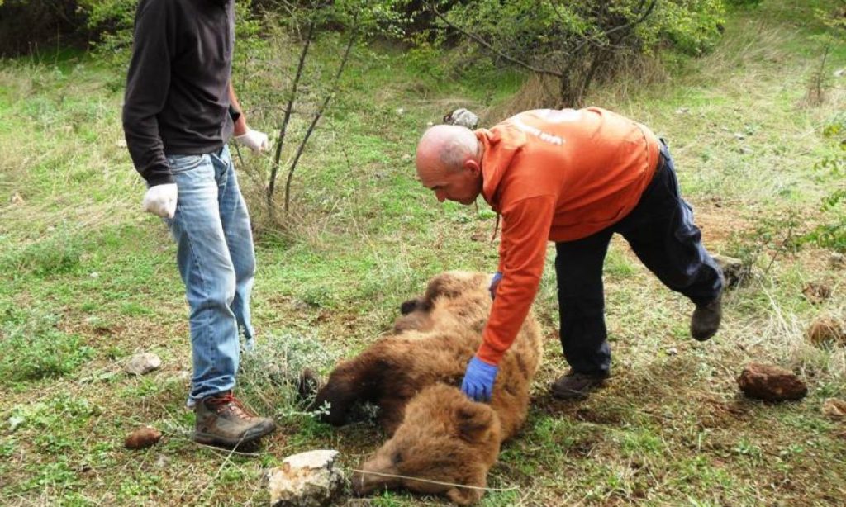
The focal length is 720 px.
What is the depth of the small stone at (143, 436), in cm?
364.6
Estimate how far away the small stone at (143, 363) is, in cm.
445.3
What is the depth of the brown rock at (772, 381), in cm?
405.5
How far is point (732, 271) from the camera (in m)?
5.227
